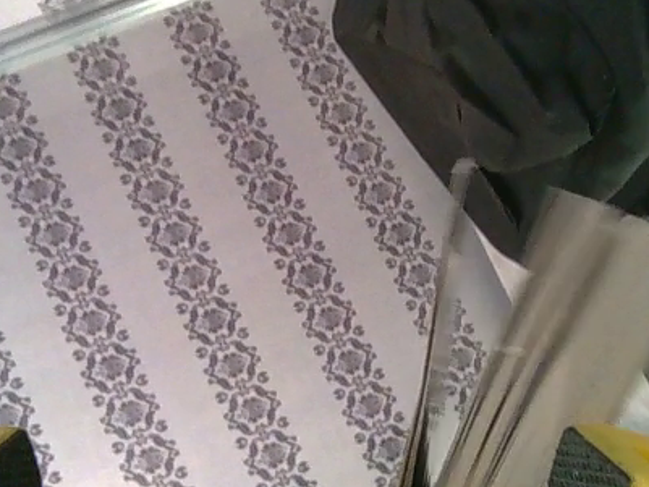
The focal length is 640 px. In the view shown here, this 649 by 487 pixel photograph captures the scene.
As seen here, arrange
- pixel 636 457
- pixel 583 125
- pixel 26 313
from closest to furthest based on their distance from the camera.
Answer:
pixel 636 457, pixel 583 125, pixel 26 313

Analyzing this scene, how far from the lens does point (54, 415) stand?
0.75 m

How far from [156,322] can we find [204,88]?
312mm

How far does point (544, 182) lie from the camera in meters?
0.42

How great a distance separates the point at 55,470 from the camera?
0.74 meters

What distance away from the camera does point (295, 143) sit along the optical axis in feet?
2.76

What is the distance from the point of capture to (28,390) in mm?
749

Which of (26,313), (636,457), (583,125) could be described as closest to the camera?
(636,457)

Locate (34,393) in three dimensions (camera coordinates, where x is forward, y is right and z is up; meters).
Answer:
(0.750, -0.347, -0.180)

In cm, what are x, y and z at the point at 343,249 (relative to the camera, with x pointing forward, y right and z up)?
(83.3, 2.4, -0.8)

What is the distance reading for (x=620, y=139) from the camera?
1.117ft

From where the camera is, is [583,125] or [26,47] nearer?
[583,125]

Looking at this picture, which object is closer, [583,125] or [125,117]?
[583,125]

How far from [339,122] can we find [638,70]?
0.58 m

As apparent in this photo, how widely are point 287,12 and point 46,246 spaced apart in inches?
17.55

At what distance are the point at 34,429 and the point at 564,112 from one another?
68.5 cm

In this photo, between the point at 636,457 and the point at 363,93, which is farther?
the point at 363,93

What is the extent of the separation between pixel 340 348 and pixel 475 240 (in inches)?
8.97

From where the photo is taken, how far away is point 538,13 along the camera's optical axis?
0.34 meters

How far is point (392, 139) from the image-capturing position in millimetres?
861

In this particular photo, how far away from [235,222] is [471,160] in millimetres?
407

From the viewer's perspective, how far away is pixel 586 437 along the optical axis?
85mm

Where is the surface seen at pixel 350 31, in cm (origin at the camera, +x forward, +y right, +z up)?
(56.9, 2.3, 19.1)
